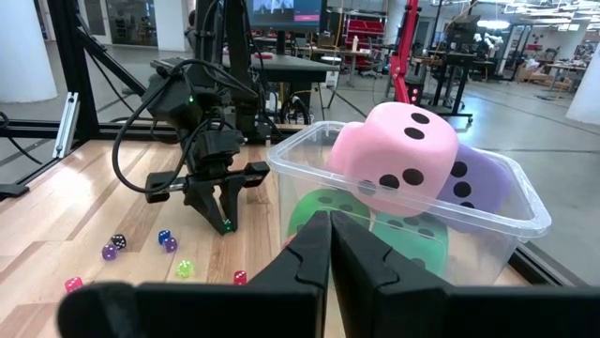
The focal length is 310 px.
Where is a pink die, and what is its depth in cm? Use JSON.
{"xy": [392, 153], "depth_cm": 24.9}
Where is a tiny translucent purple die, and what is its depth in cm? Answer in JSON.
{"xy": [109, 250], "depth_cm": 36.4}
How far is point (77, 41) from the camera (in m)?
0.616
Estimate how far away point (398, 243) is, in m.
0.289
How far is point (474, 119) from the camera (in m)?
4.591
